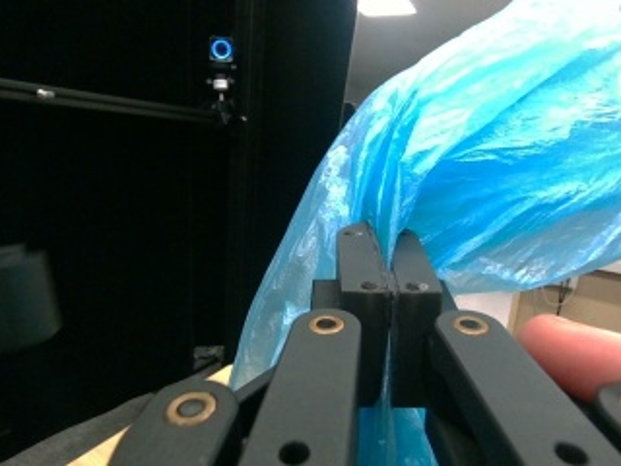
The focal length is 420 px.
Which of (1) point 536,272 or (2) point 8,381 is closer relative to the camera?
(1) point 536,272

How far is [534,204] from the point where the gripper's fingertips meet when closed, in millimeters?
57

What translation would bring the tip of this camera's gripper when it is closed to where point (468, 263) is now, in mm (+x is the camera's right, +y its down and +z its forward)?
(35, 1, 22)

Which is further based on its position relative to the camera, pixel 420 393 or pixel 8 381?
pixel 8 381

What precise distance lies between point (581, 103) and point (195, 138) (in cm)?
134.0

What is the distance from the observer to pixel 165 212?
133.8cm

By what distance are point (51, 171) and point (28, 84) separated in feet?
0.683

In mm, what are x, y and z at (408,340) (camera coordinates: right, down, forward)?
(19, 21, 80)

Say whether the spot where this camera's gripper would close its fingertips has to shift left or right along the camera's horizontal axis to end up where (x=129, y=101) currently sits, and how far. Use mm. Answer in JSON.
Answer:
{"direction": "left", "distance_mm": 479}

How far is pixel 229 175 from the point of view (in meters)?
1.500

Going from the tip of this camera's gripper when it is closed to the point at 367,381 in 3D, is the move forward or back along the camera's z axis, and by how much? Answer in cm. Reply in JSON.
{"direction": "back", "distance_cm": 3.0}

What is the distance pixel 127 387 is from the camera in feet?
4.450

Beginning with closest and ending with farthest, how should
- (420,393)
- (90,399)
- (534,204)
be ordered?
1. (420,393)
2. (534,204)
3. (90,399)

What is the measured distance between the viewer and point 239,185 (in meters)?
1.482

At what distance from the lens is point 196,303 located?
1523 millimetres

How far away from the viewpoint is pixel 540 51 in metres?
0.132

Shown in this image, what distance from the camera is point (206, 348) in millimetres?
1605

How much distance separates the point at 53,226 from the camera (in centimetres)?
106.6

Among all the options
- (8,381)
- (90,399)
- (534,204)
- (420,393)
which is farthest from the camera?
(90,399)

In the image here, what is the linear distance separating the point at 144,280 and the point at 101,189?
31.8 centimetres

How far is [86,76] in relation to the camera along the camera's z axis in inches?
41.61

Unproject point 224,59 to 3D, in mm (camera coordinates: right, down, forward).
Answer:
(-269, -546, 1341)

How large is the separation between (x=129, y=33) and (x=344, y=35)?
1.981 ft

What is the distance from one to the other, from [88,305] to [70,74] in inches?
23.43

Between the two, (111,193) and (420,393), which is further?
(111,193)

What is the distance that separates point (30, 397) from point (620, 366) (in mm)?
1353

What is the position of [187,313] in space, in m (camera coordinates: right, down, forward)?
(-0.425, 0.280, 1.491)
